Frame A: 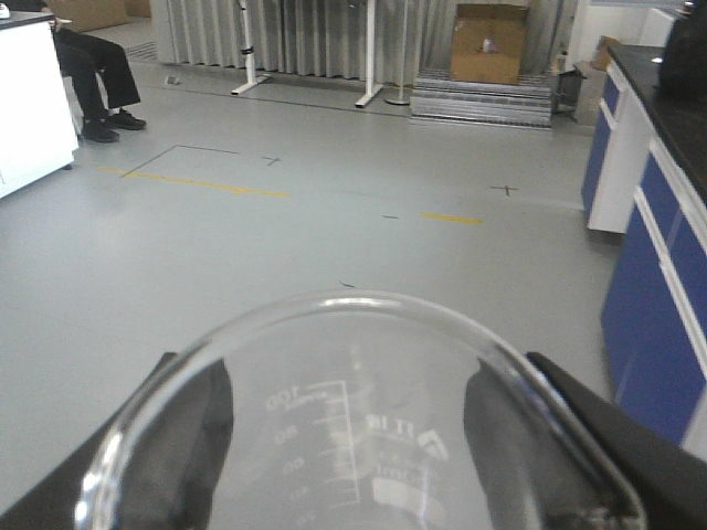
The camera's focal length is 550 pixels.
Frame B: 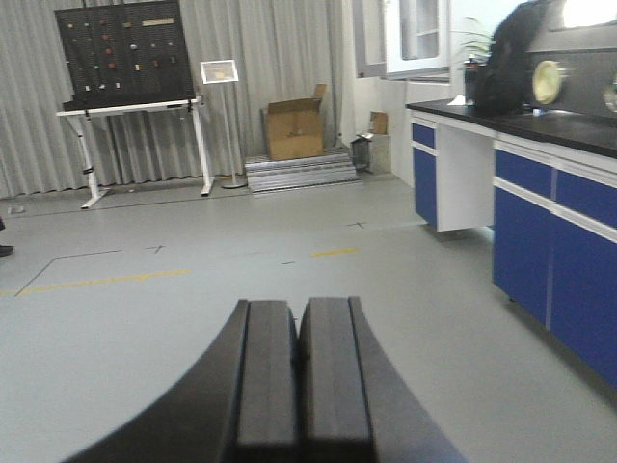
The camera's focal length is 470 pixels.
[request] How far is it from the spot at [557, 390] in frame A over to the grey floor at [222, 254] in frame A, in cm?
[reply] 219.2 centimeters.
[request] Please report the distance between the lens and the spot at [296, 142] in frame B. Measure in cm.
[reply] 432.3 centimeters.
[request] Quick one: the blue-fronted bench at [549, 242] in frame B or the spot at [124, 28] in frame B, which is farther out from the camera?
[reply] The spot at [124, 28] in frame B.
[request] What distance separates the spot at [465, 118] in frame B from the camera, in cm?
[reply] 203.2 centimeters.
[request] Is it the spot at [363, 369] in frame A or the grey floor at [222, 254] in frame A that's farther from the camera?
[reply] The grey floor at [222, 254] in frame A.
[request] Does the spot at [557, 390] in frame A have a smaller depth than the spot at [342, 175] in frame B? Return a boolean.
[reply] True
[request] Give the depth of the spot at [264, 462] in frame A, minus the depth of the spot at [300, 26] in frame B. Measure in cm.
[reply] -447.8 centimeters.
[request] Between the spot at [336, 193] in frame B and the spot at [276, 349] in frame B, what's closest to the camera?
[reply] The spot at [276, 349] in frame B.
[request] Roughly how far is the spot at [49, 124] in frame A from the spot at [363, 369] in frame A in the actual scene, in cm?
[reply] 309.7 centimeters.
